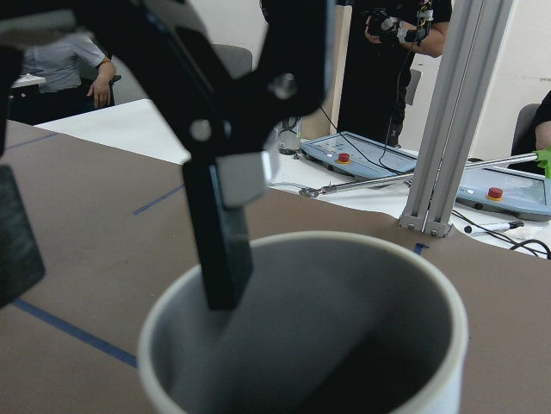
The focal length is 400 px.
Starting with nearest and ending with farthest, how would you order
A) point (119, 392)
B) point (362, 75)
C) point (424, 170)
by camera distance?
point (119, 392) < point (424, 170) < point (362, 75)

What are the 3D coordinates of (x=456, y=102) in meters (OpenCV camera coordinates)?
(0.226, -0.130, 0.499)

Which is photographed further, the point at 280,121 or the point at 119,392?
the point at 119,392

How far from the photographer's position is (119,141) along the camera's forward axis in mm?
1171

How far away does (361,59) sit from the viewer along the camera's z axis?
4.646ft

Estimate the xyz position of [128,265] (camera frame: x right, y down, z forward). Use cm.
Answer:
(-18.3, 7.4, 49.2)

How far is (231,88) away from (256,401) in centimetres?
11.7

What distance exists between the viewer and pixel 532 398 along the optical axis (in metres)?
0.353

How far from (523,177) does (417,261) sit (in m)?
1.069

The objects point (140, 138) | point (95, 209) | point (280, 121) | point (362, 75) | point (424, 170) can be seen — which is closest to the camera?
point (280, 121)

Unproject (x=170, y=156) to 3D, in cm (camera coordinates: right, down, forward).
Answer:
(-29.0, -13.4, 109.3)

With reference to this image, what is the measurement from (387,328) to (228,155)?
3.15 inches

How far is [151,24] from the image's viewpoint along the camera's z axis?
0.348ft

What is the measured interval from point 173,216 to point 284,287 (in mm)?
488

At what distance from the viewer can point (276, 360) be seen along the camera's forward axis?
0.506 ft

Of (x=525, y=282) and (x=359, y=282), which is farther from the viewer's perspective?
(x=525, y=282)

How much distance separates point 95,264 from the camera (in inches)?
19.28

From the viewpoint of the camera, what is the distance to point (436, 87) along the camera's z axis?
0.502 m

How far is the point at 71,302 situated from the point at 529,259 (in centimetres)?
58.8

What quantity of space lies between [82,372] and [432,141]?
0.479 metres

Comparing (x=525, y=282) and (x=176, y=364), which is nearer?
(x=176, y=364)

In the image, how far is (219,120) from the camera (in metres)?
0.118

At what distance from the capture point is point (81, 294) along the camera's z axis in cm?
44.1
